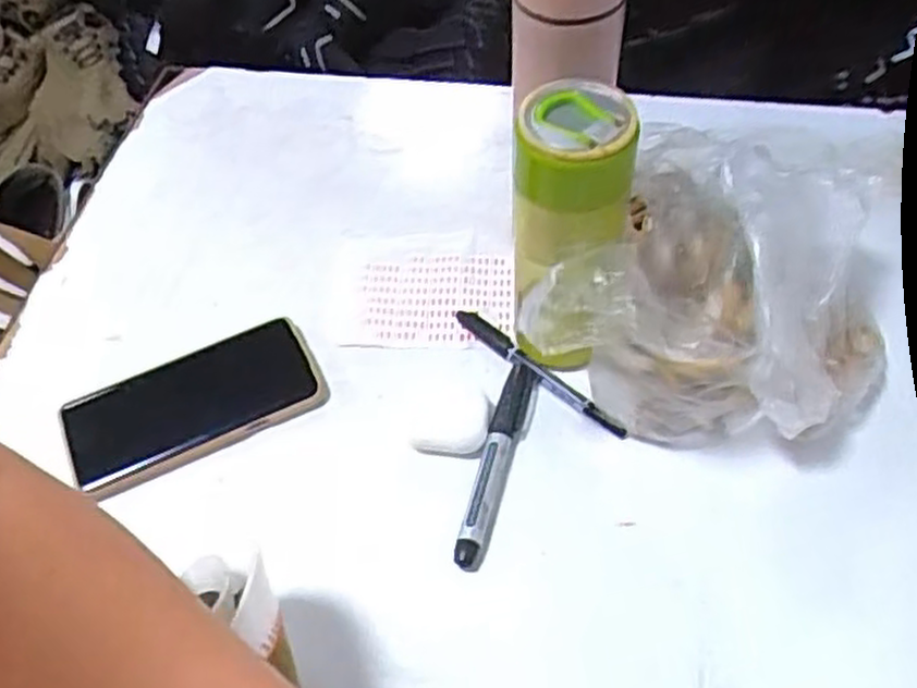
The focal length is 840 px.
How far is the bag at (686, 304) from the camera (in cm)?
51.6
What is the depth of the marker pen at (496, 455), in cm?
51.1
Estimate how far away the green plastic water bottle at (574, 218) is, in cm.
49.5
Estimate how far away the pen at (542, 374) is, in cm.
55.3
